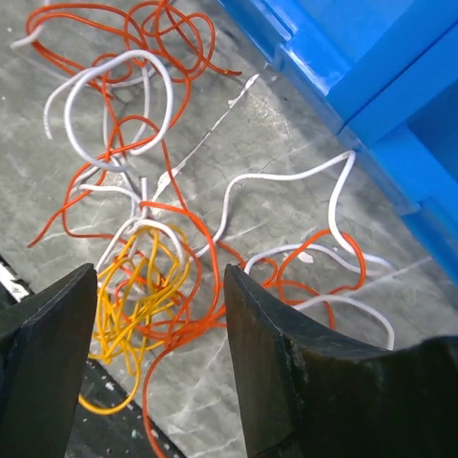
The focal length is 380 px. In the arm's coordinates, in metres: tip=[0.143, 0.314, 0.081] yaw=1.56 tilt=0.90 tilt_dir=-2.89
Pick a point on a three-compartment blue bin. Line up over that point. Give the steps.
Three-compartment blue bin: at (381, 67)
Spot straight below the gripper: (202, 258)
Gap right in the image ≈ 0.077 m
Gap up in the image ≈ 0.069 m
Image right, in the arm's axes = (cos(yaw), sin(yaw)) = (cos(1.56), sin(1.56)) = (0.011, 1.000)
Image up, in the arm's axes = (-sin(yaw), cos(yaw)) = (-1.000, 0.011)
Move = gap right × image right + gap up × image up = 0.077 × (0.011, 1.000) + 0.069 × (-1.000, 0.011) = (-0.068, 0.078) m
New position = tip + move = (0.143, 0.314) + (-0.068, 0.078) = (0.075, 0.392) m
Length of the move = √((-0.068)² + 0.078²) = 0.103 m
Lined up to begin with (within 0.02 m)? 0.103 ≥ 0.02, so no
